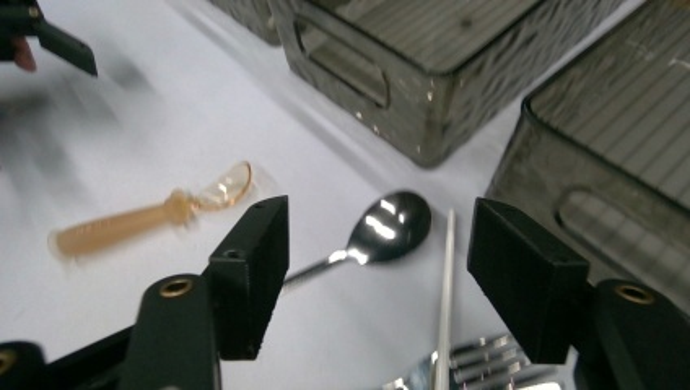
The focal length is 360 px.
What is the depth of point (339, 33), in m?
0.190
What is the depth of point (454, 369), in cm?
16.0
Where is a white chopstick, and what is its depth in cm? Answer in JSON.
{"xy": [443, 293], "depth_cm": 18.1}
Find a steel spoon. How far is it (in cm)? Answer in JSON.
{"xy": [394, 225], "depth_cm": 18.4}
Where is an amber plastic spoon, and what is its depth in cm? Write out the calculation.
Location: (139, 220)
Opposite edges: (59, 251), (251, 179)
Size in pixels = √((251 − 59)² + (251 − 179)²) = 205 px
Real size ≈ 12.0 cm
Depth = focal length × real size / size in pixels = 360 × 12.0 / 205 = 21.1 cm
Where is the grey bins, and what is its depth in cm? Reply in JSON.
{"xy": [456, 73], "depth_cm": 15.7}
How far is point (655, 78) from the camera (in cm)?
22.9
